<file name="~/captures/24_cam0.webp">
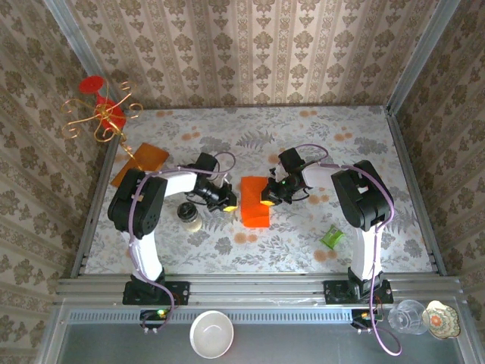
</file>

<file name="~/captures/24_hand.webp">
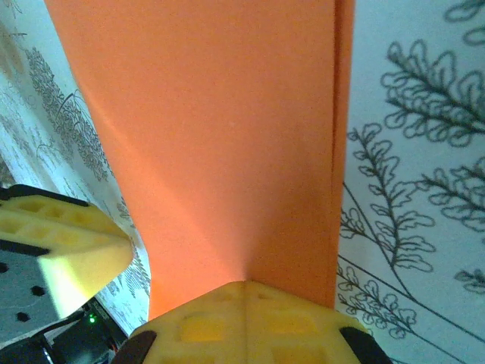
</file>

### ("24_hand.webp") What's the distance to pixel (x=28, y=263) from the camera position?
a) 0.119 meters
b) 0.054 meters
a) 0.119 meters

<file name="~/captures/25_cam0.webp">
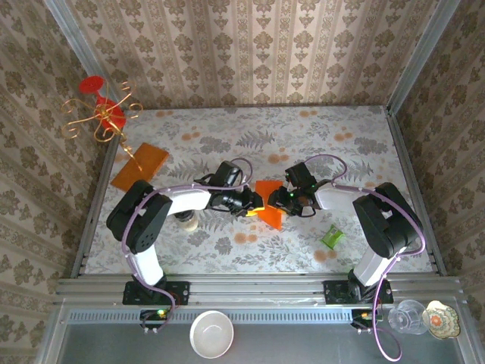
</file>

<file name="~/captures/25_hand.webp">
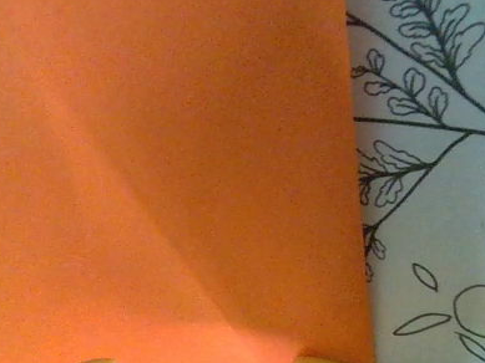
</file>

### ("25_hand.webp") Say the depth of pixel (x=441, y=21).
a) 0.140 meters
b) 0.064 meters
b) 0.064 meters

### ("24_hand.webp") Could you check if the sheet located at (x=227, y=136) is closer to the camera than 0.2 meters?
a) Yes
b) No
a) Yes

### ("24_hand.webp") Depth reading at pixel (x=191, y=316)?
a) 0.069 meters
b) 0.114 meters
a) 0.069 meters

